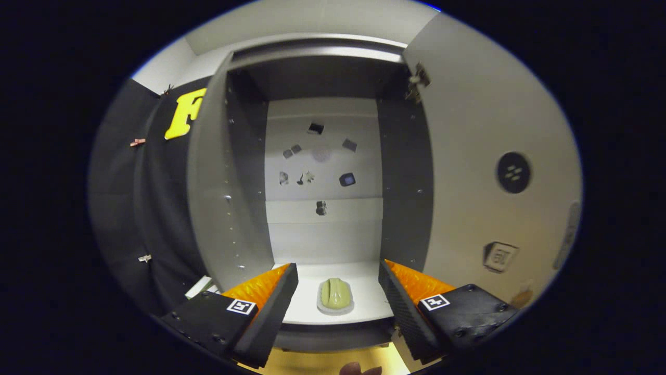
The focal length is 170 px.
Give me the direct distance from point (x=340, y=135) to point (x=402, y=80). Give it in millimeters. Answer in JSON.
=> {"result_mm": 263}
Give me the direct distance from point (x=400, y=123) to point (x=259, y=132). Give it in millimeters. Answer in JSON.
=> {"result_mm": 373}
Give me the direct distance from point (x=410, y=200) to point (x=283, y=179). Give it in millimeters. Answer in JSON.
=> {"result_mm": 343}
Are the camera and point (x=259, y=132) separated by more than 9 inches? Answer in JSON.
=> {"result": true}
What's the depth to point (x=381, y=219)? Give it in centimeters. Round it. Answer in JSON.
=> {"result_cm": 50}
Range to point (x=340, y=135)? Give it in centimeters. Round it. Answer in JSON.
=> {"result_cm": 48}
